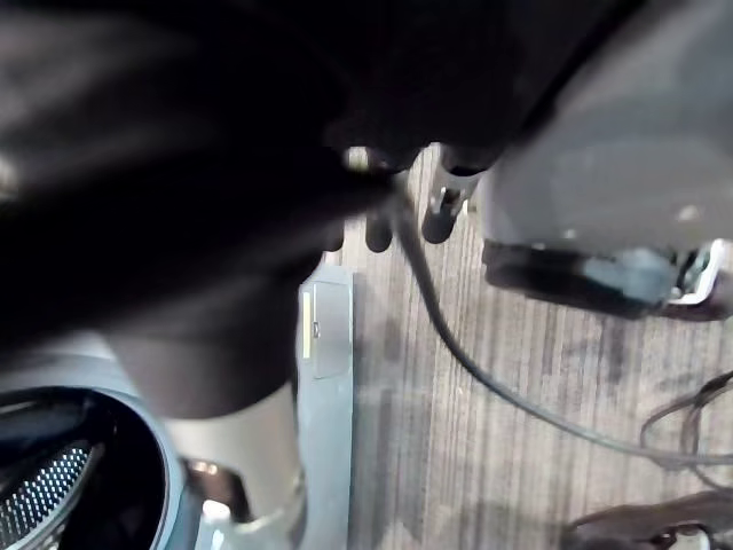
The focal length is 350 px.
(1) Is point [471, 73] nearer the camera than point [457, 150], or is it the reverse? Tell me briefly.
Solution: Comparing point [471, 73] with point [457, 150], the nearer to the camera is point [471, 73].
(2) closest to cam between point [709, 228] and point [528, 480]? Tell me briefly.
Solution: Looking at point [709, 228] and point [528, 480], the camera sits closer to point [709, 228].
(3) In this picture, how far from the camera is point [572, 299]? Tell me briefly.
Solution: The z-distance from the camera to point [572, 299] is 17.1 cm.
(4) In this photo, does point [348, 397] lie less than 30 cm from the point the shot was taken from?
Solution: No
